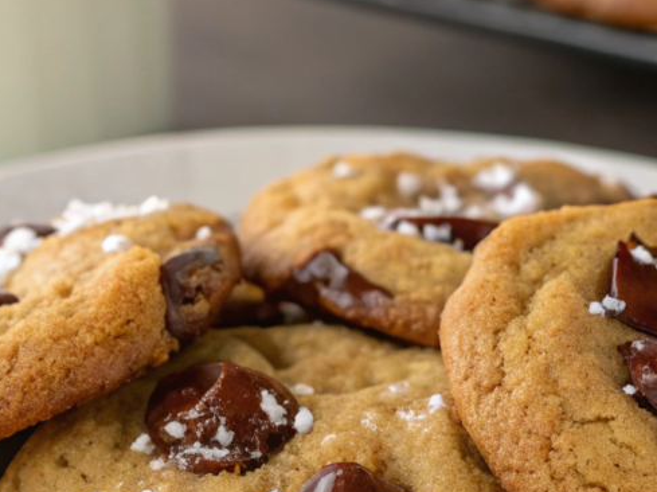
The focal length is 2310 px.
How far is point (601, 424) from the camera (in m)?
0.30
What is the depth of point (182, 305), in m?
0.32
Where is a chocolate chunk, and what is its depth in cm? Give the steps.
Pixel: (221, 417)
Opposite edges: (147, 418), (296, 414)
Size in pixels = √((296 − 147)² + (418 − 414)²) = 149 px
Physical size ≈ 2.0 cm
Distance = focal length × physical size ÷ size in pixels = 2310 × 2.0 ÷ 149 = 31.0 cm
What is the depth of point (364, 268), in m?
0.33
